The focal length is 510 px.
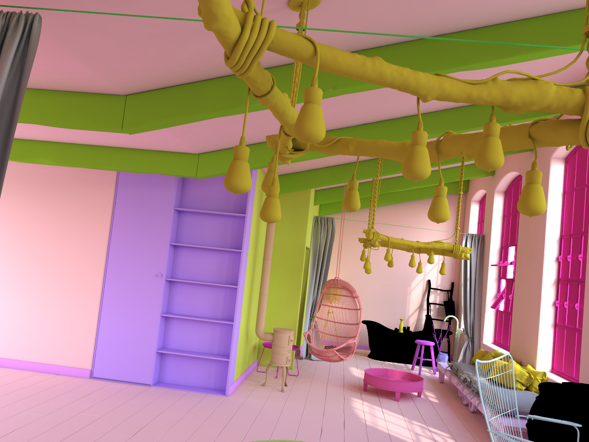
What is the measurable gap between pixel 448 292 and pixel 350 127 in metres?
7.00

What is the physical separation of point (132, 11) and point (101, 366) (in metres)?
5.15

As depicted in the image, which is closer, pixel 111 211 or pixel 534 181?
pixel 534 181

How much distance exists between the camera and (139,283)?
6723 mm

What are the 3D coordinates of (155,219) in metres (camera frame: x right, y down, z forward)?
(-1.85, -0.10, 6.78)

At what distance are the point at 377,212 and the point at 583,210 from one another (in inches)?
231

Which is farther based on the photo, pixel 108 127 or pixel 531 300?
pixel 531 300

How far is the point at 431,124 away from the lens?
18.9ft

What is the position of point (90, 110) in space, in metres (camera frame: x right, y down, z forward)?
(-1.60, -0.91, 3.99)

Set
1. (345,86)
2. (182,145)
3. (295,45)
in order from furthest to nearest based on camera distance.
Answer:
(182,145) → (345,86) → (295,45)

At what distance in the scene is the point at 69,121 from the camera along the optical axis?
401 cm

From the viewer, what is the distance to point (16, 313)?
6.87 m

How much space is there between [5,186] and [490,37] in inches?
252

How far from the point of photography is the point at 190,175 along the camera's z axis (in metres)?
5.98

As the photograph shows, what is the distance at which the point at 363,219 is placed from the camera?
39.3 feet

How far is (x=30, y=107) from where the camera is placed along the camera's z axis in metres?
4.04

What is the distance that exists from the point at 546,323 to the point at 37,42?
6724 mm

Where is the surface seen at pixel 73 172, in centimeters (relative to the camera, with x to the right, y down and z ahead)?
(-302, -74, 697)

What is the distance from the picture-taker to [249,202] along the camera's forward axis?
674 centimetres

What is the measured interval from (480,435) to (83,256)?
5489 mm

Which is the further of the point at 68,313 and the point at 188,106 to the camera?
the point at 68,313

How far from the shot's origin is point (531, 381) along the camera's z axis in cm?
636

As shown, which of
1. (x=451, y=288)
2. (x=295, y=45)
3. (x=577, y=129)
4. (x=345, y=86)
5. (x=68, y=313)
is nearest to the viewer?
(x=295, y=45)
